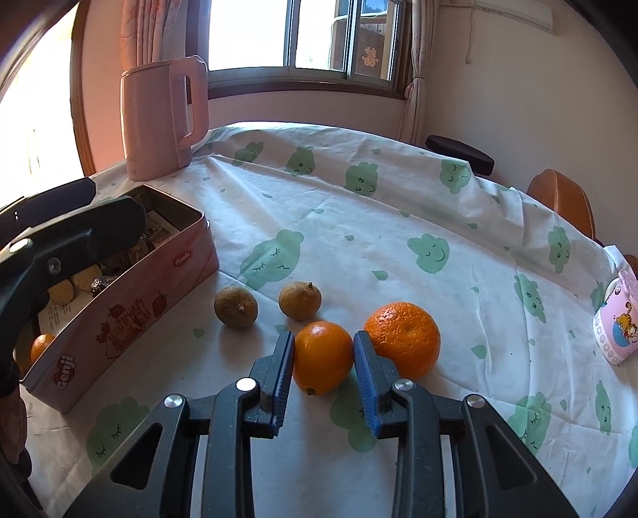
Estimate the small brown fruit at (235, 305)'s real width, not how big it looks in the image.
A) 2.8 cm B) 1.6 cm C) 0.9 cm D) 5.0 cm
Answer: A
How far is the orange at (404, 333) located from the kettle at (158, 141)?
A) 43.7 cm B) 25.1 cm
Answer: A
